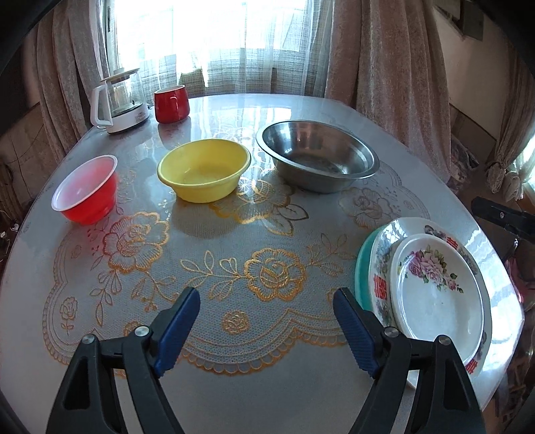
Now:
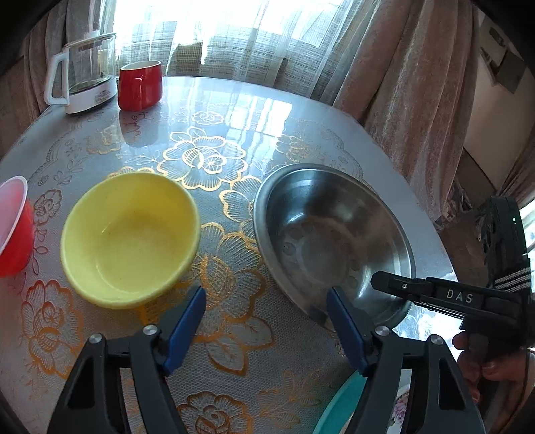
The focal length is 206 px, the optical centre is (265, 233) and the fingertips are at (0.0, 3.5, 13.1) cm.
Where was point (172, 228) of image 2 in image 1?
[230, 166]
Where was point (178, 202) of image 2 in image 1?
[233, 148]
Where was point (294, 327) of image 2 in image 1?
[320, 209]
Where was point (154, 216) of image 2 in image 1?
[216, 164]
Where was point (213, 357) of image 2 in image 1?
[268, 226]
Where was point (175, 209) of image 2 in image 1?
[231, 153]
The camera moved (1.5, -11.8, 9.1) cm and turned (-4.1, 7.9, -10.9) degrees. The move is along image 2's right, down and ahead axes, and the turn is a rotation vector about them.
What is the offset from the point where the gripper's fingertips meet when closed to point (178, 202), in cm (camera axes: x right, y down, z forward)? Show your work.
Match in image 1: (233, 148)
Lens distortion: too large to triangulate
Depth: about 15.3 cm
Right of the camera: about -7.0 cm
Down from the camera: about -2.5 cm
From the fingertips = (right, down, depth) - fingertips = (-7.0, -2.5, 15.3) - (0.0, 3.5, 13.1) = (-7.0, -6.0, 2.2) cm
Between the fingers? no
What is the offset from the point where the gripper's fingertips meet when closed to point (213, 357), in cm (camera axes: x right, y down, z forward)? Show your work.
Match in image 1: (268, 226)
Lens distortion: too large to triangulate
Depth: about 13.0 cm
Right of the camera: about -3.9 cm
Down from the camera: about 9.3 cm
From the fingertips = (right, down, depth) - fingertips = (-3.9, 9.3, 13.0) - (0.0, 3.5, 13.1) = (-3.9, 5.8, -0.1) cm
Between the fingers? no
